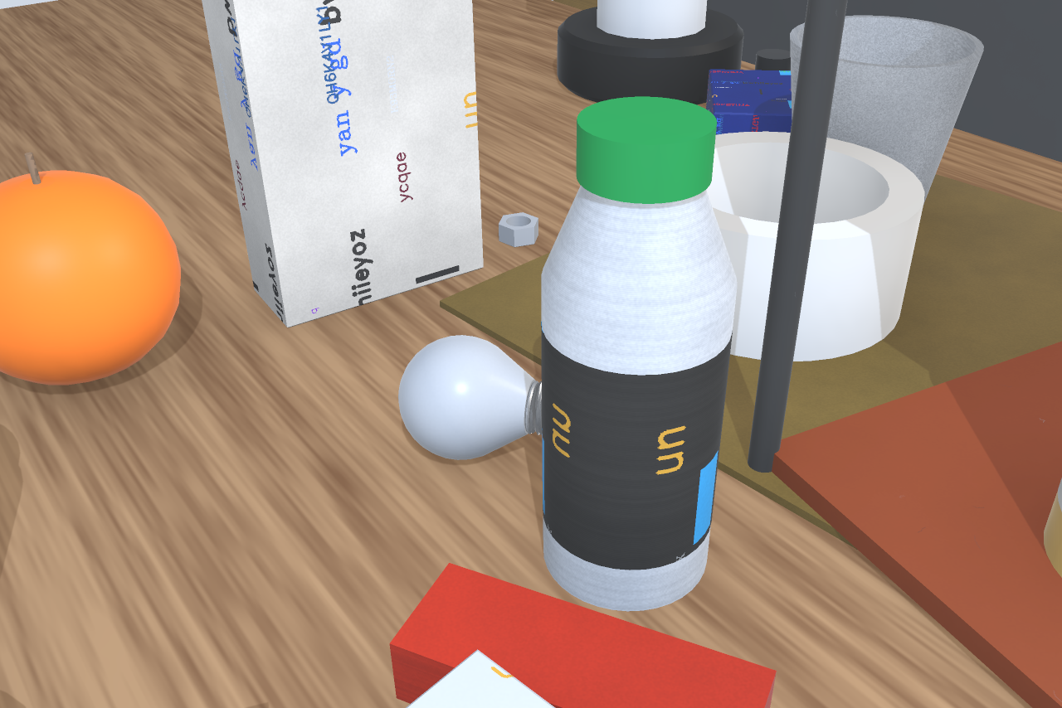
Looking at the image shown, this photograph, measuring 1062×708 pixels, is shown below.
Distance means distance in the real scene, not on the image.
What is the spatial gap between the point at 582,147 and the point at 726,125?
1.011 ft

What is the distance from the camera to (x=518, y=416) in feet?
1.001

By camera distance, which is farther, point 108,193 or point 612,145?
point 108,193

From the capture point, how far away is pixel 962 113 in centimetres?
92.4

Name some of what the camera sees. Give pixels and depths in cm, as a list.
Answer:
- bulb (467,398): 29.9 cm
- bottle (635,357): 22.6 cm

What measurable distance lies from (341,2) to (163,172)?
21.9 centimetres

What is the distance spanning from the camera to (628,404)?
0.233 meters

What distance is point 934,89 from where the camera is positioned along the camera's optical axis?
0.398 m

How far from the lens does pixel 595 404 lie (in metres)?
0.236

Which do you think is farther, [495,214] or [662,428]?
[495,214]

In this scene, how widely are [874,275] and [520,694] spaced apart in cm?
21.3

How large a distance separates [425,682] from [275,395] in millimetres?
147

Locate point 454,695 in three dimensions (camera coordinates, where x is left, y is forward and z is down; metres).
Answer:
(0.015, 0.204, 0.068)

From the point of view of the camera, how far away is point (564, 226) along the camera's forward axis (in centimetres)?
23.3

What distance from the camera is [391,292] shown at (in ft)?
1.347

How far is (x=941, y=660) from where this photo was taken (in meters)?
0.254

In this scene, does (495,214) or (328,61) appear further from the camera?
(495,214)

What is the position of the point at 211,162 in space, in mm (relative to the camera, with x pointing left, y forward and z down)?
(167, 534, -100)
